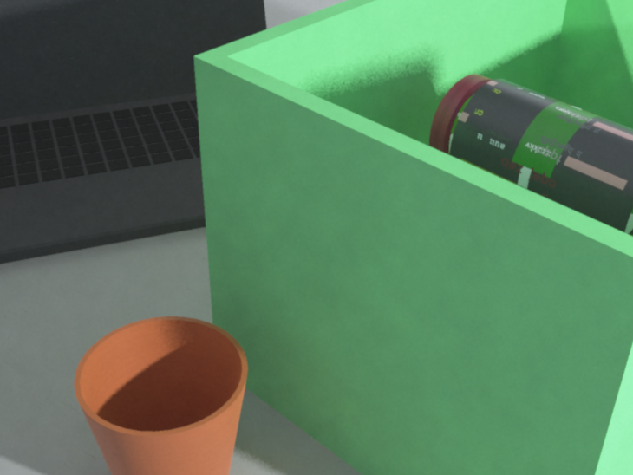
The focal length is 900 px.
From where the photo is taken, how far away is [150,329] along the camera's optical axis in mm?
509

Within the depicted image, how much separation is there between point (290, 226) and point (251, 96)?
71mm

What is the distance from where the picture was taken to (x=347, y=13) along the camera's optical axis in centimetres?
52.8

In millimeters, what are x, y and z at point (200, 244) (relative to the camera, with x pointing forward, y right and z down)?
(710, -91, 6)

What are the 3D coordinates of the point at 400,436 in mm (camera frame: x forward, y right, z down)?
(481, 45, 107)

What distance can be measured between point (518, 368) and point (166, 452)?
179 millimetres

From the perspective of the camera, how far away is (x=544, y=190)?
52.0 centimetres

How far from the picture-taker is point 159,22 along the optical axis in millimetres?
874

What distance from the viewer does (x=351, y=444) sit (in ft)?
1.701

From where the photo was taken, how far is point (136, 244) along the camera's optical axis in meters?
0.710

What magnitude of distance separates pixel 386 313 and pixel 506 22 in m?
0.312

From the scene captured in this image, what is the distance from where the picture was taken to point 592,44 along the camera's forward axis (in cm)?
71.7

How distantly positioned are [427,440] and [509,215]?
0.506ft

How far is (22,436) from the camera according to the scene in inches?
21.44

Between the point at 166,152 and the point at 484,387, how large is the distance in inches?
18.26

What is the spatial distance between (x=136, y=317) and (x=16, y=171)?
0.731 feet

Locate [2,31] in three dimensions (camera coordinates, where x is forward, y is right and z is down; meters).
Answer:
(0.831, -0.290, -0.190)

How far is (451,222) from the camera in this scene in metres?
0.388
